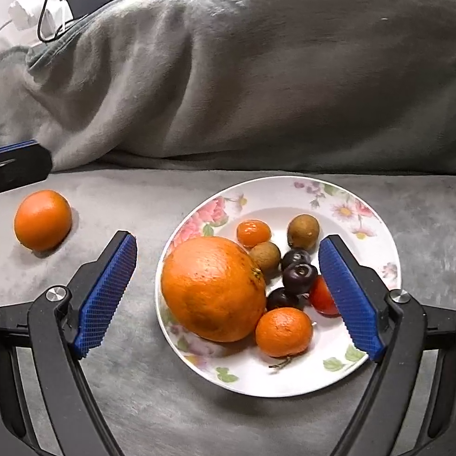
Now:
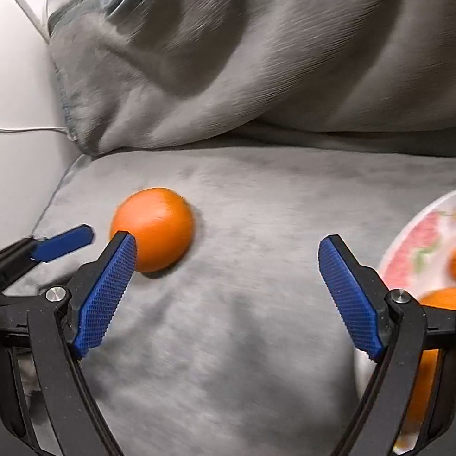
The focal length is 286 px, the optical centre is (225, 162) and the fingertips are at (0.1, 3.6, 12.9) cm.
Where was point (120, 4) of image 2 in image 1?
[36, 63]
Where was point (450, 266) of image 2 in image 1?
[237, 236]
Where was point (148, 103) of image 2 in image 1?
[51, 135]
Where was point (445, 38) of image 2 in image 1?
[214, 81]
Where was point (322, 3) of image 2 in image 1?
[145, 66]
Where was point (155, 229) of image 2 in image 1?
[43, 217]
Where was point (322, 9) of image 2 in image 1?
[144, 70]
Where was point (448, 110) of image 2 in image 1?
[236, 131]
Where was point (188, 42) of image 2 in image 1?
[75, 91]
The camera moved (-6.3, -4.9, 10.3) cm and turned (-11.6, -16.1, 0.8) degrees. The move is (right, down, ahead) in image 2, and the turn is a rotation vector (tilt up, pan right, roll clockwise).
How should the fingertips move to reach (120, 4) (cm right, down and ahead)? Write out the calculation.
Same point in image 1: (36, 63)
Lens distortion: too large to triangulate
Depth ≈ 17.5 cm
Right of the camera ≈ -7.6 cm
Down from the camera ≈ -11.4 cm
From the fingertips = (right, down, depth) − fingertips = (-7.6, -11.4, 17.5) − (0.1, 3.6, 12.9) = (-7.7, -15.0, 4.6) cm
Is that point where the fingertips would close? no
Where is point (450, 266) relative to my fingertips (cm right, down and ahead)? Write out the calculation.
Same point in image 1: (237, 236)
Lens distortion: too large to triangulate
Depth ≈ 12.8 cm
Right of the camera ≈ 14.0 cm
Down from the camera ≈ 6.5 cm
From the fingertips = (right, down, depth) − fingertips = (14.0, 6.5, 12.8) − (0.1, 3.6, 12.9) = (13.9, 2.9, -0.1) cm
Is that point where the fingertips would close? no
